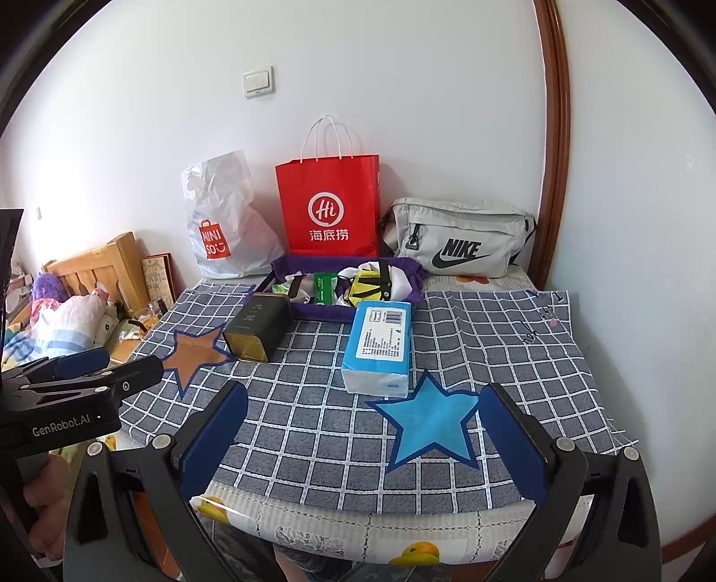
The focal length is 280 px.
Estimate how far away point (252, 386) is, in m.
0.393
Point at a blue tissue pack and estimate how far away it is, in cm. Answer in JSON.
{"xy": [376, 360], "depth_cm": 36.2}
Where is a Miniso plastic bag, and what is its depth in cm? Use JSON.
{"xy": [232, 241], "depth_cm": 58.9}
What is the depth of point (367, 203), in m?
0.600
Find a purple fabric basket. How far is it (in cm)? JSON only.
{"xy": [289, 263], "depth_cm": 68.5}
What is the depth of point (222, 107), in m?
0.567
